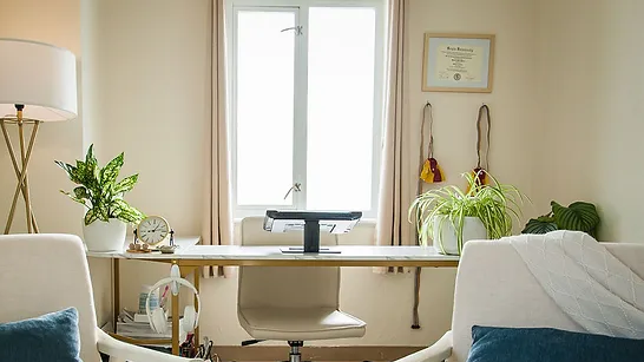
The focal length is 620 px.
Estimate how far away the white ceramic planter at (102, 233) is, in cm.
266.0
